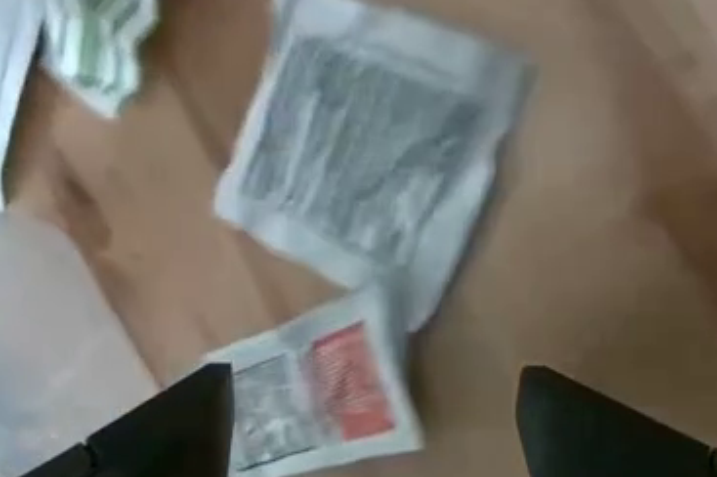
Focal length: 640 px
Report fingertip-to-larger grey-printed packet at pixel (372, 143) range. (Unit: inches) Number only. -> 2.0
